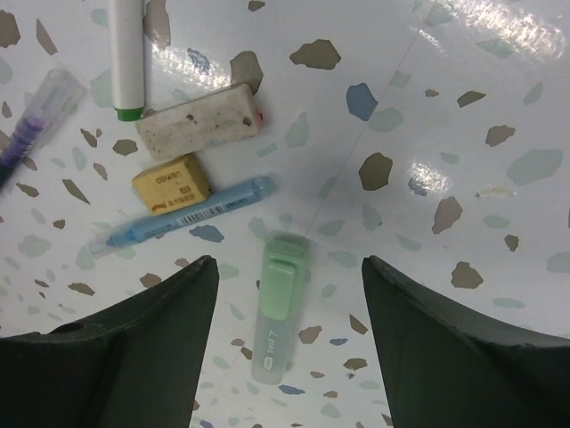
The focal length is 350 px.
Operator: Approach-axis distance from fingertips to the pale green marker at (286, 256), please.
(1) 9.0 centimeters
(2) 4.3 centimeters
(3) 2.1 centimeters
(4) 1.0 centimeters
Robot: (3)
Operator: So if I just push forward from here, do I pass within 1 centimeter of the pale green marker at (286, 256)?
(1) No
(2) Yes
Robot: (1)
